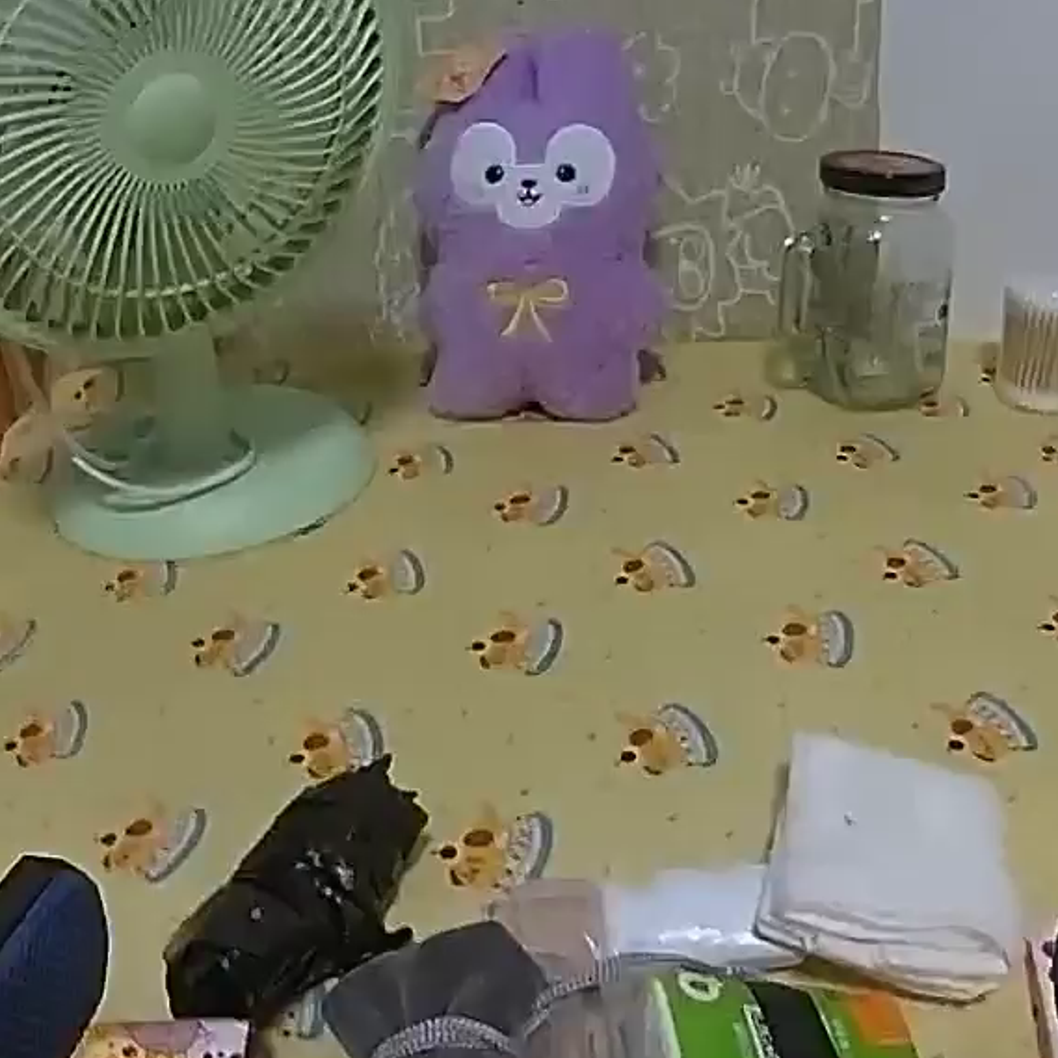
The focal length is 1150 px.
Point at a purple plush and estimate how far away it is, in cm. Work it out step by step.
Pixel: (536, 177)
Endpoints: (422, 231), (650, 224)
Size in the image = sqrt((650 - 422)^2 + (231 - 224)^2) = 228 px
Actual size: about 12.7 cm
Depth = focal length * actual size / size in the image = 1150 * 12.7 / 228 = 64.1 cm
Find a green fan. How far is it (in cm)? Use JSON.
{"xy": [132, 101], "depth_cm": 38.8}
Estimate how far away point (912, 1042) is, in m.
0.245
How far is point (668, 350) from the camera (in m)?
0.715
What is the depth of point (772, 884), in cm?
29.0
